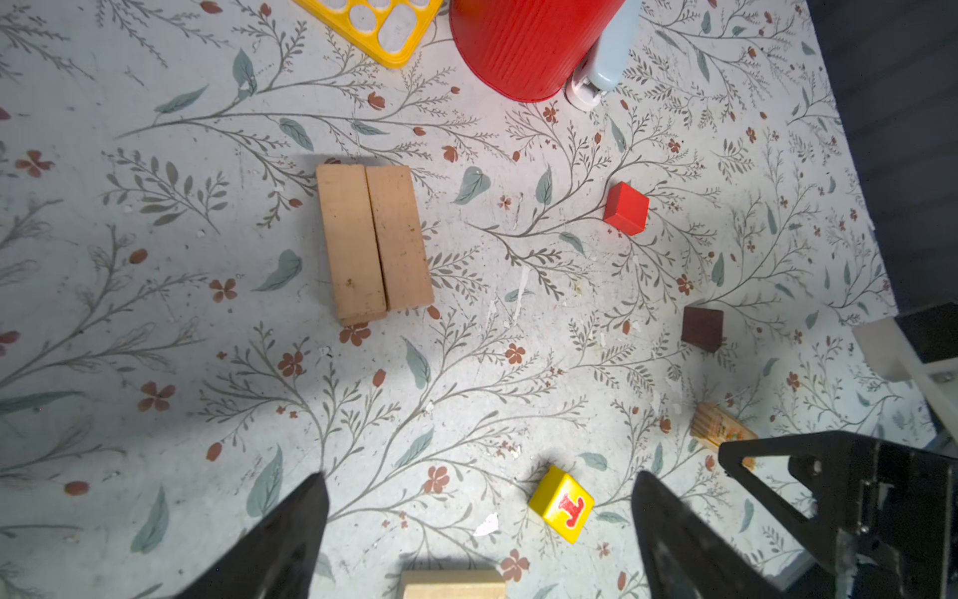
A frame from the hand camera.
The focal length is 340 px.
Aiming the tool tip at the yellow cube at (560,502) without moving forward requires 5 cm to the right and 11 cm down.
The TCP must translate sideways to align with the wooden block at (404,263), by 4 cm to the left.
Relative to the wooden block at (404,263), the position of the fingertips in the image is lower.
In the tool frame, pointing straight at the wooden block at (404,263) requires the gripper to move up.
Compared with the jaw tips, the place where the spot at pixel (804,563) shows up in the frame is lower.
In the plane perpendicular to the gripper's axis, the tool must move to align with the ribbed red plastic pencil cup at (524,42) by 3 cm to the right and 13 cm up.
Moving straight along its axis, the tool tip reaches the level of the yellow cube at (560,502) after 7 cm.
